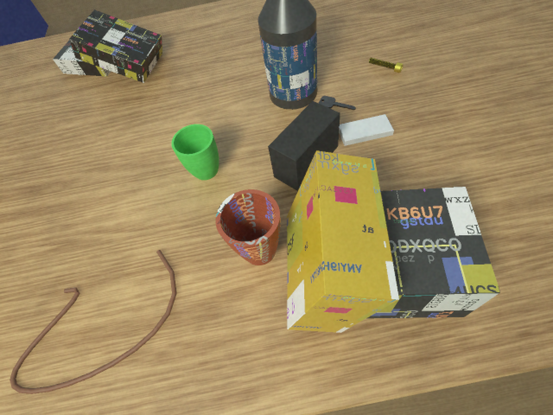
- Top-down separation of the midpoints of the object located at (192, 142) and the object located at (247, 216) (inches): 5.1 inches
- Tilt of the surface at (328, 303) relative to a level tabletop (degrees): 90 deg
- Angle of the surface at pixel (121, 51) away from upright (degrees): 69 deg
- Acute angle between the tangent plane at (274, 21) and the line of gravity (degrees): 33 deg
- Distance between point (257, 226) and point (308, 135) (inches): 4.3 inches
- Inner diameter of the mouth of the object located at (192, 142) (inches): 1.6 inches
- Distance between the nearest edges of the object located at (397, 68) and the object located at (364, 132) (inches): 3.4 inches
